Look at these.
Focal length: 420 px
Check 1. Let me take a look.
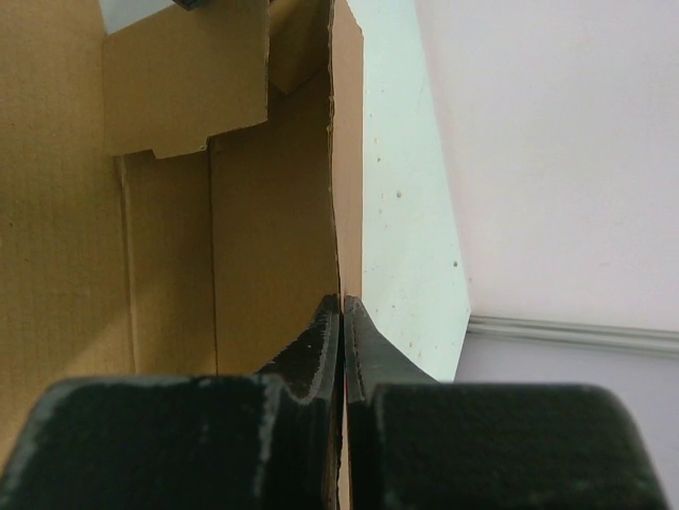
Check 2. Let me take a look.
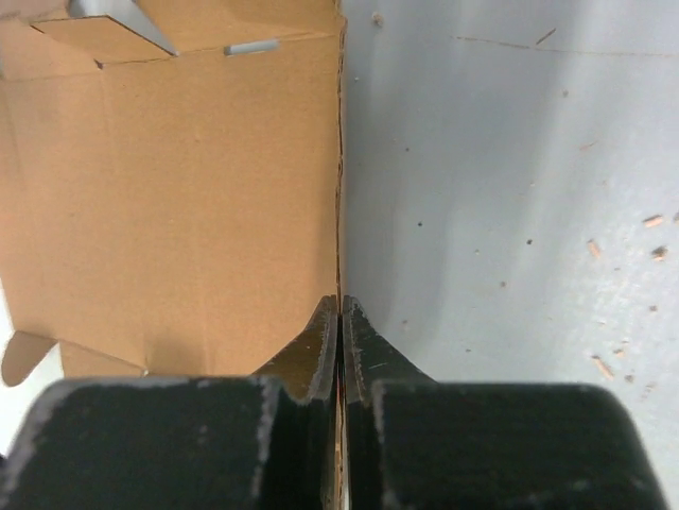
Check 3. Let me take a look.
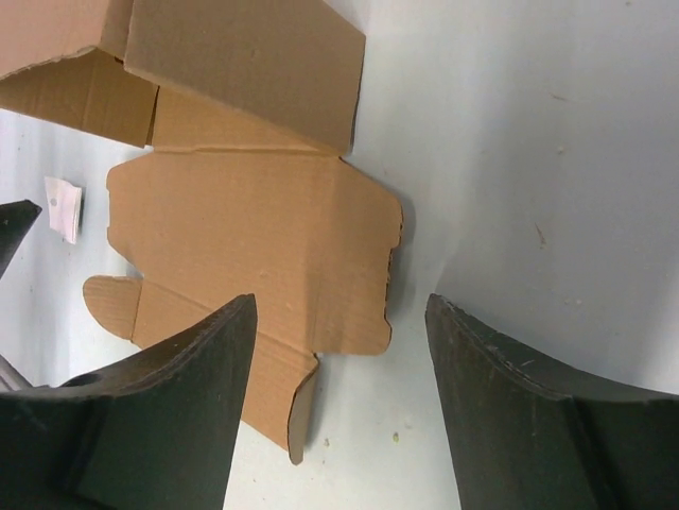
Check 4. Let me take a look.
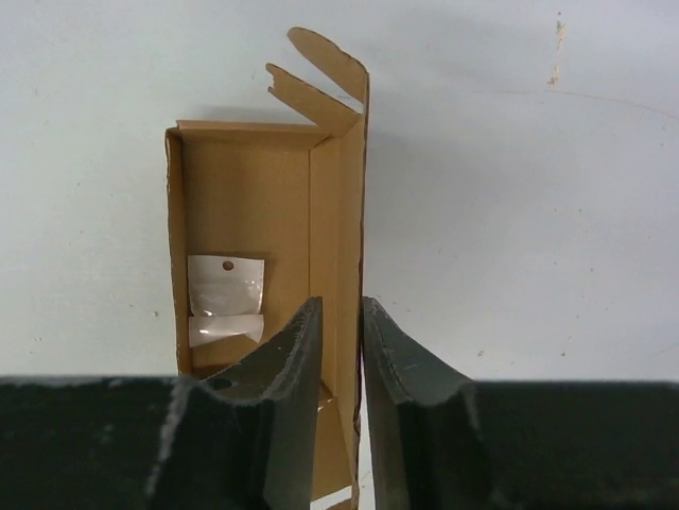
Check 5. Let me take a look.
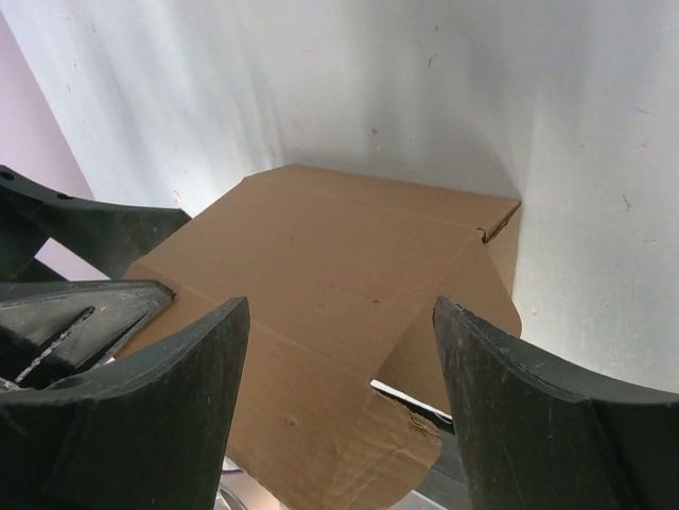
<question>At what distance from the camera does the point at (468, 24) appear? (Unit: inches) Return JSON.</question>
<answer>{"answer_in": 8.2}</answer>
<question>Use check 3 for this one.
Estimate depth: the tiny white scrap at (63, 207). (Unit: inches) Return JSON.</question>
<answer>{"answer_in": 15.9}</answer>
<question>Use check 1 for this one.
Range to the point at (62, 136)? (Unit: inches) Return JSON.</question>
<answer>{"answer_in": 6.3}</answer>
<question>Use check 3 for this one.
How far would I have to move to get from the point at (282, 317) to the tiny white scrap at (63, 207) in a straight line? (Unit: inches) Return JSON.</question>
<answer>{"answer_in": 12.9}</answer>
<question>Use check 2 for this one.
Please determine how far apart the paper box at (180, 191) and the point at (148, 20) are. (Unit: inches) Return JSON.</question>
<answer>{"answer_in": 3.0}</answer>
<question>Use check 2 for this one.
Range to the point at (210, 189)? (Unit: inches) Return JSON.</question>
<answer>{"answer_in": 8.0}</answer>
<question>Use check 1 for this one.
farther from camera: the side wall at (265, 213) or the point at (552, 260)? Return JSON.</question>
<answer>{"answer": "point at (552, 260)"}</answer>
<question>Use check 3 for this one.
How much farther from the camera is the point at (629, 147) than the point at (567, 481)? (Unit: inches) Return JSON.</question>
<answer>{"answer_in": 2.2}</answer>
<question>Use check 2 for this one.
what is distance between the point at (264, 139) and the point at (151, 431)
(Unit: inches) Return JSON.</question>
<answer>{"answer_in": 6.6}</answer>
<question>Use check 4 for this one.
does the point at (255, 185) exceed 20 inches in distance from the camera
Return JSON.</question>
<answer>{"answer": false}</answer>
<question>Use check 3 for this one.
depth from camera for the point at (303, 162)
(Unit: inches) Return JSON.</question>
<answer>{"answer_in": 7.5}</answer>
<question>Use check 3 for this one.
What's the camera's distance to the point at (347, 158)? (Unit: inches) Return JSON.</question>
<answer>{"answer_in": 7.1}</answer>
